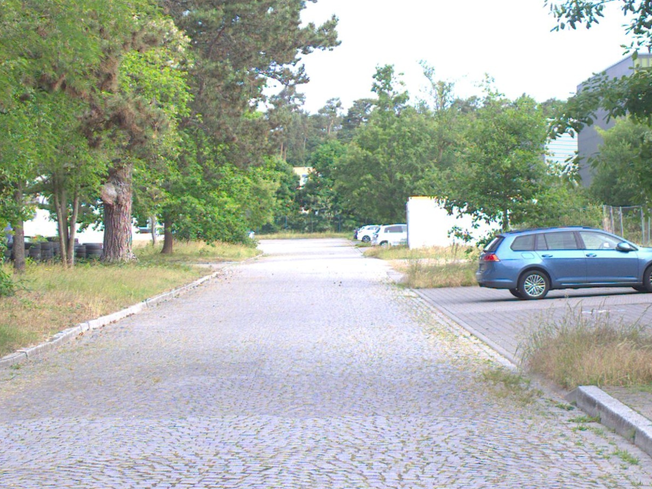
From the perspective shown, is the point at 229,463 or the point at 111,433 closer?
the point at 229,463

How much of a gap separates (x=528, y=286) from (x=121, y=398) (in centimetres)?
2279

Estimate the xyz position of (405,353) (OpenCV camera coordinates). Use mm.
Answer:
(981, 1340, 23031)

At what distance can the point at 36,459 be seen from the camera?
12.4 m

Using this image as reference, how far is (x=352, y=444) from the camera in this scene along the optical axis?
42.9 ft

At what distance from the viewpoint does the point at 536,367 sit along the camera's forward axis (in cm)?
2157

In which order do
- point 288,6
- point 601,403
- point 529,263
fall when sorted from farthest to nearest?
1. point 288,6
2. point 529,263
3. point 601,403

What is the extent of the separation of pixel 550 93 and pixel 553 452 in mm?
37355

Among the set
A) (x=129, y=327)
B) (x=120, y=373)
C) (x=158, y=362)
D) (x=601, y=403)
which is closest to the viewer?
(x=601, y=403)

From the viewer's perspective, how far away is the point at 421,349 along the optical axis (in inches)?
928

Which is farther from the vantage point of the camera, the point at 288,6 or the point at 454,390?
the point at 288,6

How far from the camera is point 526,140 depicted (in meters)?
49.8

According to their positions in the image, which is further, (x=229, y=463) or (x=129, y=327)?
(x=129, y=327)

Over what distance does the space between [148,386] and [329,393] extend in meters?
2.05

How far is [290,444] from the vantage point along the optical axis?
13.1 meters

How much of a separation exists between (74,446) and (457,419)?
10.7ft

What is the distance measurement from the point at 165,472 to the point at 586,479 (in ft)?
8.60

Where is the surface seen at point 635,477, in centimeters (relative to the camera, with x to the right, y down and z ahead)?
(194, 145, 1172)

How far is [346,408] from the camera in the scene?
51.4ft

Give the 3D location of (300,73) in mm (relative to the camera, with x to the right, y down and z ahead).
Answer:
(-886, -5902, 64834)

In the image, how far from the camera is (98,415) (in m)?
15.2

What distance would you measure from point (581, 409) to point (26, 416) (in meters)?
4.71

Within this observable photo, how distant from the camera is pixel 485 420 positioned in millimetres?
14673
